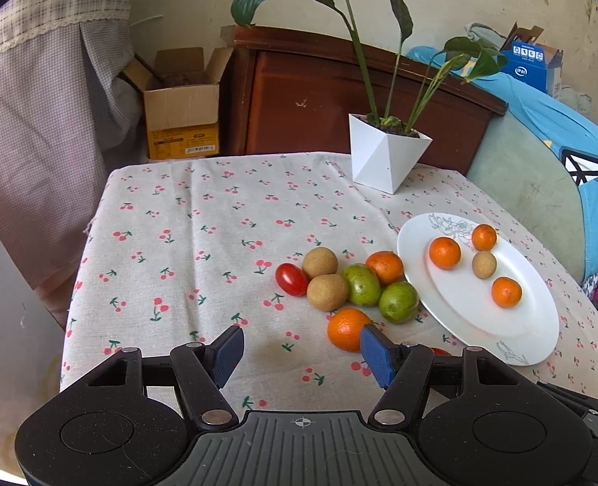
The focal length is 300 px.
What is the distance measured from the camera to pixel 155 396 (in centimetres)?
12.9

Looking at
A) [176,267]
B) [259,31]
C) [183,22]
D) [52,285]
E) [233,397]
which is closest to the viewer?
[233,397]

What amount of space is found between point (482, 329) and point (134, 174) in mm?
390

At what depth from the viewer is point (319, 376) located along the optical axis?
16.3 centimetres

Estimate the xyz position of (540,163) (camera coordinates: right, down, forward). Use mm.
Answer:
(414, -146, 369)

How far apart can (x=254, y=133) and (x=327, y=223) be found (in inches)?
6.74

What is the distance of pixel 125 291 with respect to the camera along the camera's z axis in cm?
18.1

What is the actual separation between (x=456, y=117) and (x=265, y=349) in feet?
1.565

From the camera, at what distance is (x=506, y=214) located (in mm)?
404

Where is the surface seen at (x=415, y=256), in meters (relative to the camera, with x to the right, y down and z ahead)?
(0.106, 0.012, 0.255)

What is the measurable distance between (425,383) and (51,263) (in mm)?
526

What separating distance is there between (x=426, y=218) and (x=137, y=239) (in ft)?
0.948

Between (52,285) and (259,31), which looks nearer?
(259,31)

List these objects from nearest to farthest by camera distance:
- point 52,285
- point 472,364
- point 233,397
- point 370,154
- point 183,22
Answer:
point 472,364, point 233,397, point 370,154, point 52,285, point 183,22

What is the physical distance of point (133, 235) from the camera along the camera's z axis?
0.225m

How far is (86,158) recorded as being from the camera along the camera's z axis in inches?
12.76

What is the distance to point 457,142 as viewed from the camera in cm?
46.3

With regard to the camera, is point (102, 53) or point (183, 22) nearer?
point (102, 53)

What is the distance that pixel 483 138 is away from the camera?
1.578ft

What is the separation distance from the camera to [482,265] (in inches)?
9.68

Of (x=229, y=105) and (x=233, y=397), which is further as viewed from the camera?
(x=229, y=105)

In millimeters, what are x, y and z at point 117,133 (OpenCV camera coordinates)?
(-282, -175, 376)

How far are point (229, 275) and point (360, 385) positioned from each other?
12.0cm
